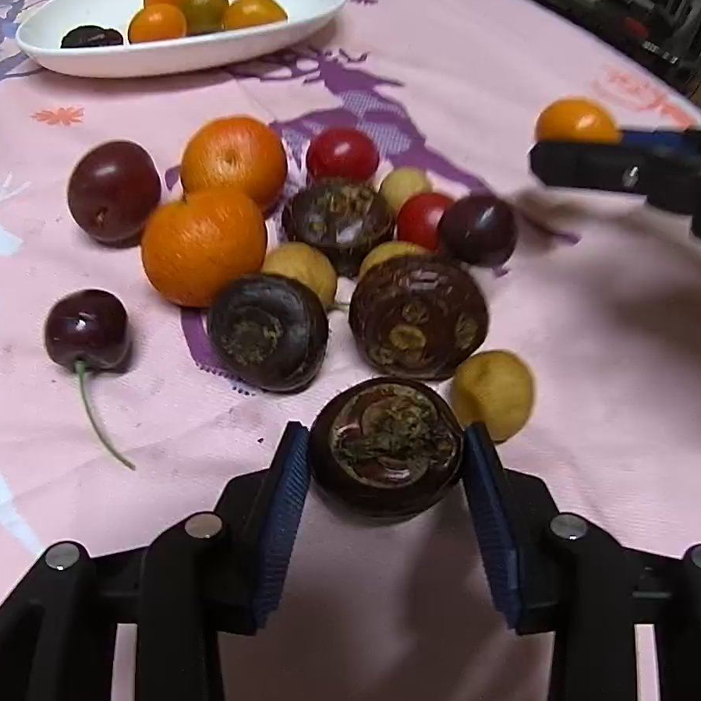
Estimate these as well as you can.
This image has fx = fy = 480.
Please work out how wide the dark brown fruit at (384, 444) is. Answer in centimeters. Roughly 3.7 cm.
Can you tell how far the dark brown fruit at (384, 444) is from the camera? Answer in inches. It's roughly 4.3 in from the lens.
